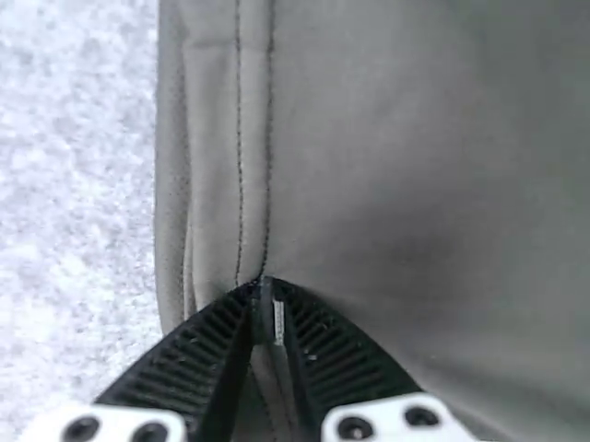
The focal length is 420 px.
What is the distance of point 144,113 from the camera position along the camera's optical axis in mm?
98

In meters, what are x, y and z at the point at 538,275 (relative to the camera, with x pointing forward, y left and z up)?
(0.115, -0.069, -0.016)

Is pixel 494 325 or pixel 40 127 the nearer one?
pixel 40 127

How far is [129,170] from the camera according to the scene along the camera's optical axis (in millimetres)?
104

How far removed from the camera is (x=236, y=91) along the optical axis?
95 millimetres

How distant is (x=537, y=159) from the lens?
0.102m

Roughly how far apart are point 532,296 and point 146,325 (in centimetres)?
11.0

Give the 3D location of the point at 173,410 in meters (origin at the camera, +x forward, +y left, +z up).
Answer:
(0.078, 0.021, -0.036)

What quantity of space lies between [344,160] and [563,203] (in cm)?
5.7

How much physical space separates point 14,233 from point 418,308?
0.112 m

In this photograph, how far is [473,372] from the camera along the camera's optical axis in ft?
0.413

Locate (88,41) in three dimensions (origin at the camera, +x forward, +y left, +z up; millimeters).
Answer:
(92, 43, 38)

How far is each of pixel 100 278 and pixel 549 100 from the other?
0.396ft

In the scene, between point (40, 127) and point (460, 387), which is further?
point (460, 387)

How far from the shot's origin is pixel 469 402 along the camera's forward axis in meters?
0.128

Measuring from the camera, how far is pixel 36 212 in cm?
10.8

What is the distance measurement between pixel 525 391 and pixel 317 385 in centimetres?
8.3

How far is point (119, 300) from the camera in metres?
0.119

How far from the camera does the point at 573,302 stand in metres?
0.117

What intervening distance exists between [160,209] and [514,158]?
8.8 centimetres

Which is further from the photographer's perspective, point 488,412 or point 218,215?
point 488,412
